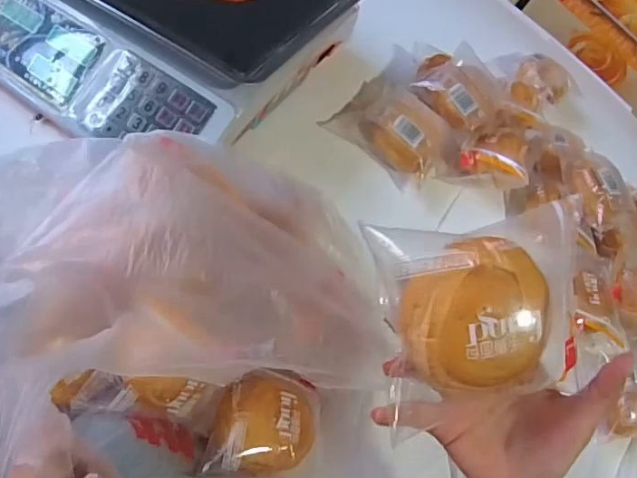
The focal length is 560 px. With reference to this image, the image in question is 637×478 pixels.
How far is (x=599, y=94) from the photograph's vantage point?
3.061 feet

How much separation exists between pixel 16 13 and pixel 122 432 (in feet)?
1.47

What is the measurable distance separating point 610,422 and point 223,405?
431 millimetres

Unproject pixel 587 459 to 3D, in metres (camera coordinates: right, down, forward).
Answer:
(0.291, 0.230, 0.516)

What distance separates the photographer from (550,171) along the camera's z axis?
0.65 metres

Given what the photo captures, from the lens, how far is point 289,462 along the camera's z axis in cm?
38.4

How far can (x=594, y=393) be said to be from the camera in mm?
271

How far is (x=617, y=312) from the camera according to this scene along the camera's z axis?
57.9 centimetres

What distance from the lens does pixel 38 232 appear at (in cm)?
34.6

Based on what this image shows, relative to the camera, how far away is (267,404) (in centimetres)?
40.0

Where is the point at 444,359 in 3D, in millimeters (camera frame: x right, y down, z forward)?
(57, 54, 246)

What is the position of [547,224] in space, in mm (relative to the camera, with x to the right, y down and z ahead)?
(262, -21, 605)

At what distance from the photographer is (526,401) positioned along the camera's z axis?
295 millimetres

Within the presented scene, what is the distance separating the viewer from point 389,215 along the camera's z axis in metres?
0.56
